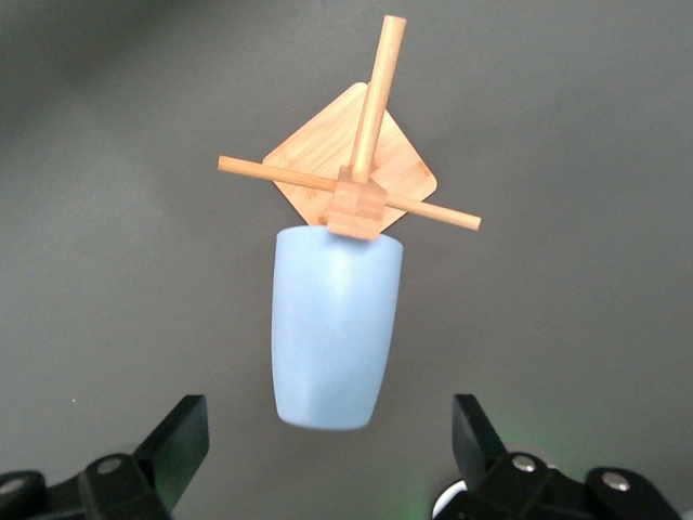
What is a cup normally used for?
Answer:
Holding drinks
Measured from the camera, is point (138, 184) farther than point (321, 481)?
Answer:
No.
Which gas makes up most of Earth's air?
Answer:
Nitrogen
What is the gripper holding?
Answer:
The gripper isn't holding anything.
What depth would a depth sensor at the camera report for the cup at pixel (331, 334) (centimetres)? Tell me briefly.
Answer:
The cup at pixel (331, 334) sits 22cm from the camera.
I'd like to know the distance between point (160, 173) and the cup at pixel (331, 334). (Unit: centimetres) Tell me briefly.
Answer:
Going straight from point (160, 173) to the cup at pixel (331, 334) covers 41cm.
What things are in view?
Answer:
A light blue cup-like object, a wooden mug-tree-like stand with a square base and pegs, and two black gripper fingers on a grey surface.
